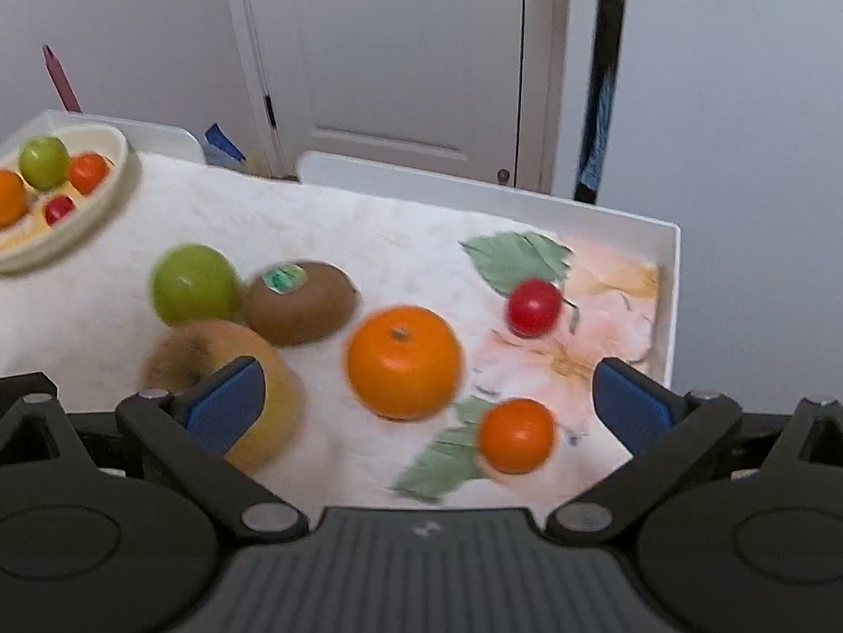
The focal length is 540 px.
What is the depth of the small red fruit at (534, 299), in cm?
30.2
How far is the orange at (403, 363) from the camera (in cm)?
26.3
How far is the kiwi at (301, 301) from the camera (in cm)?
31.1
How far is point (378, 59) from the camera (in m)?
1.317
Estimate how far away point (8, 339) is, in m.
0.302
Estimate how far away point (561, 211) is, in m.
0.331
